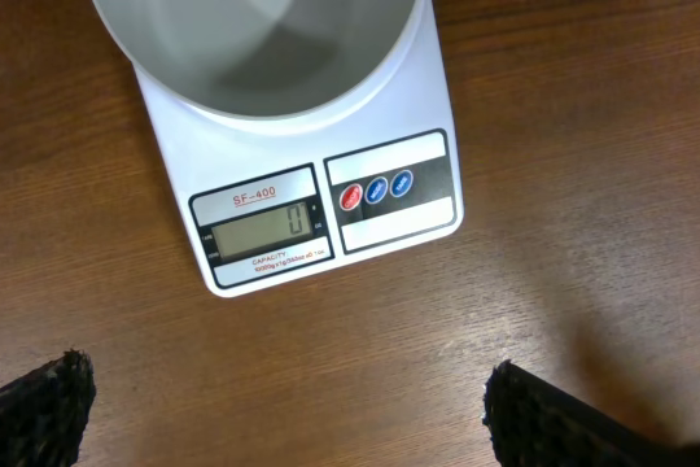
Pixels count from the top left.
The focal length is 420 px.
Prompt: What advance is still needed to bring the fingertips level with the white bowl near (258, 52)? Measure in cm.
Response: About 13.6 cm, forward only.

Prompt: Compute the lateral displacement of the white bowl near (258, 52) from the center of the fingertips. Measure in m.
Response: Close to 0.017 m left.

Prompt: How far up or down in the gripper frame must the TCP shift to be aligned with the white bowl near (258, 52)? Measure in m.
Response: Move 0.062 m up.

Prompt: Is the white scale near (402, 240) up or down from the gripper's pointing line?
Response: The gripper should go down.

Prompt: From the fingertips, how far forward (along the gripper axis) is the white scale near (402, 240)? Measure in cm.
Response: Around 14.4 cm to go.

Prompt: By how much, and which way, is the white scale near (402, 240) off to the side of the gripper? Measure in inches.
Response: 2.4 in right or so.

